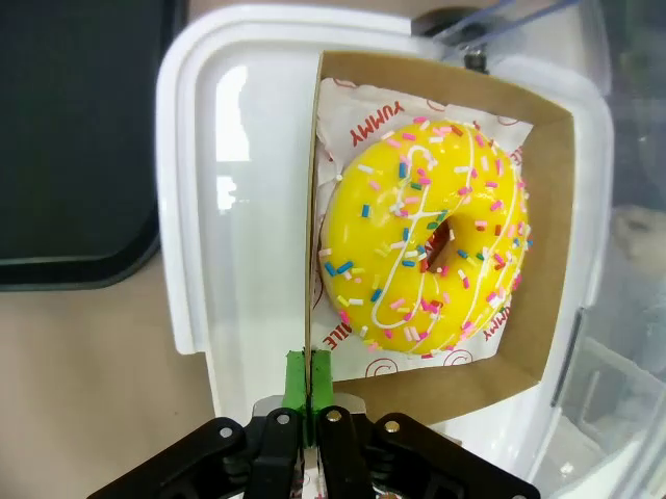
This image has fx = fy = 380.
what is distance of pixel x=252, y=370 to the camera
Answer in inches. Tell me briefly. Answer: 8.7 inches or so.
I'd like the distance from the camera to pixel x=22, y=263. Answer in inches. Tell me briefly. Answer: 7.0 inches or so.
Let me know the depth of pixel x=324, y=19. Answer in inches. Tell me briefly. Answer: Estimated at 6.4 inches.
Find the distance between pixel x=8, y=296 and the camera. Answer in inches. Answer in a sentence. Answer: It's 7.0 inches away.
Which one is deeper in the image, pixel x=147, y=367 or pixel x=127, y=129? Answer in a sentence. Answer: Pixel x=147, y=367 sits farther back.
